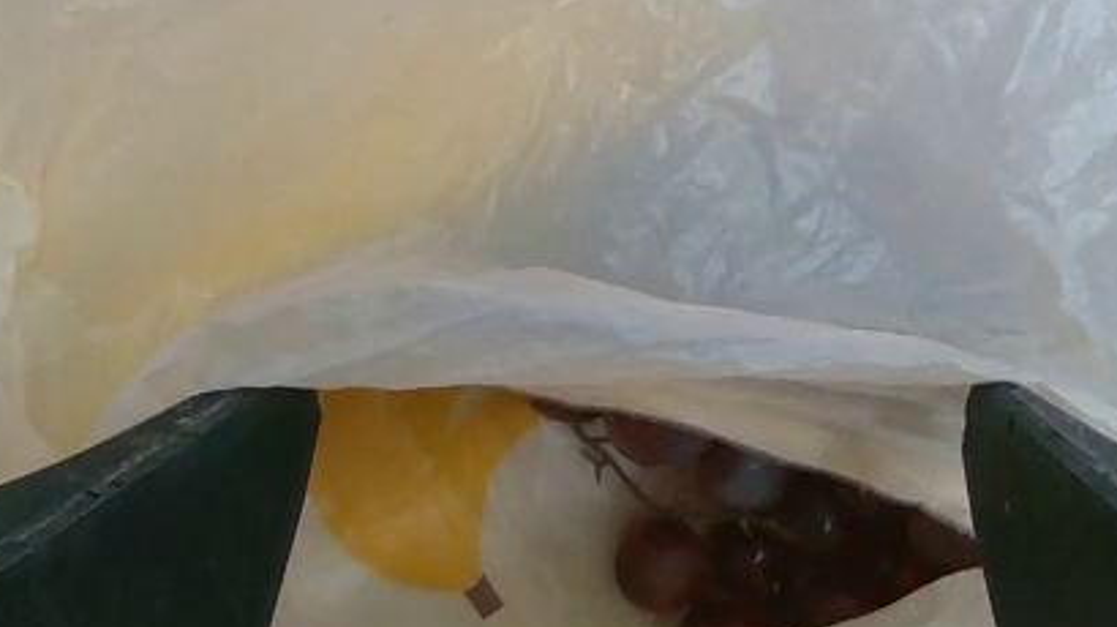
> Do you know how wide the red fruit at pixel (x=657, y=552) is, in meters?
0.02m
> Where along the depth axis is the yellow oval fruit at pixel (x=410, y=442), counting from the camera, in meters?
0.23m
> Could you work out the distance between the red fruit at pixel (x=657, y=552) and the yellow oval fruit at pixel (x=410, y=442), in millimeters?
56mm
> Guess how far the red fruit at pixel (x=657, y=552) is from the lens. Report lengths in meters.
0.25m
